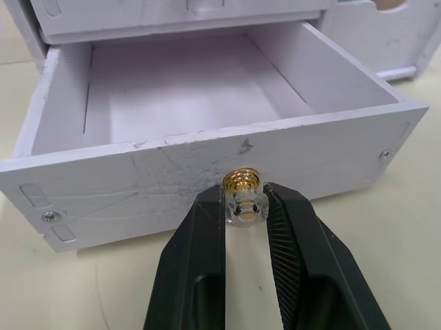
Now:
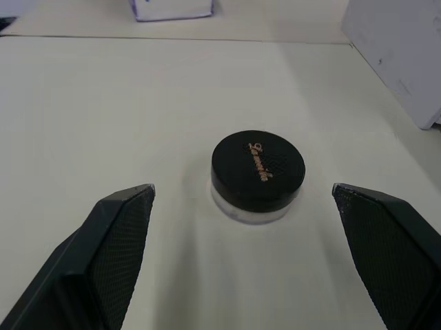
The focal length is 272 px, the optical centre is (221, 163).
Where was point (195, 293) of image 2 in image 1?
out of view
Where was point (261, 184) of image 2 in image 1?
out of view
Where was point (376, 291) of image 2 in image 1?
on the gripper
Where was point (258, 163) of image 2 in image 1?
out of view
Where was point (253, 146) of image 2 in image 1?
out of view
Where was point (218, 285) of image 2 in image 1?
out of view
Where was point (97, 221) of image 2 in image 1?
on the gripper
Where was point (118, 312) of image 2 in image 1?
on the gripper
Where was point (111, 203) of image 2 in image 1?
on the gripper
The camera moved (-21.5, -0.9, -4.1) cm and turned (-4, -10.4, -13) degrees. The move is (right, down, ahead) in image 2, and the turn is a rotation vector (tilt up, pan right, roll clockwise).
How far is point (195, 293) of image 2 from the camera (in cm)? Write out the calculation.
In image 1: out of view, so can't triangulate
Estimated depth ≈ 13.0 cm
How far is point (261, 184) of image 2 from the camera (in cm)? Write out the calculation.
In image 1: out of view, so can't triangulate
Estimated depth ≈ 14.3 cm
